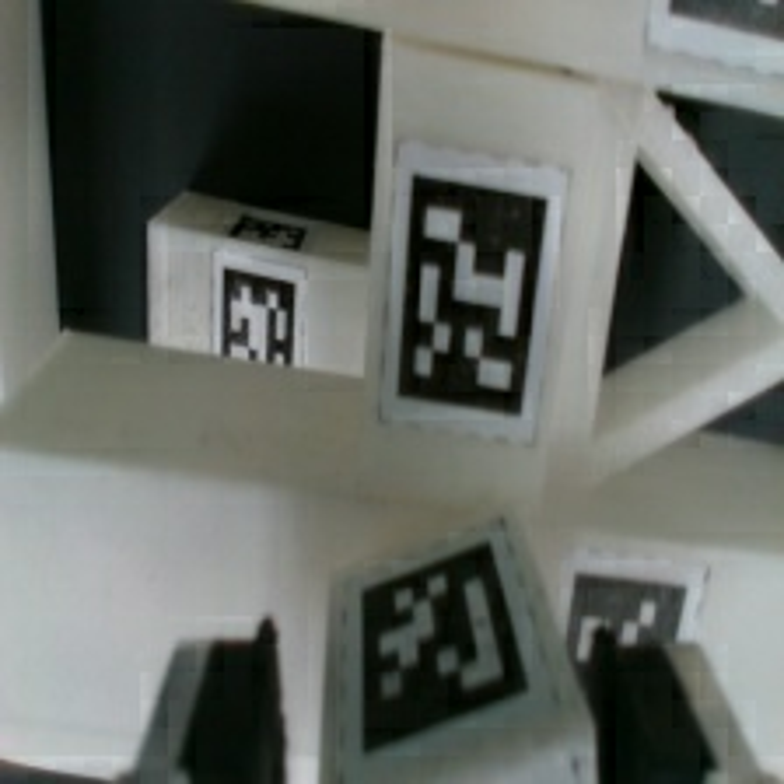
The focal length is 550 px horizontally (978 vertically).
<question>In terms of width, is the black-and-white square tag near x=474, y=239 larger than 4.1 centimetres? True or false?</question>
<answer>false</answer>
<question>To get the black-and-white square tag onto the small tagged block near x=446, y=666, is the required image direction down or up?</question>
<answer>down</answer>
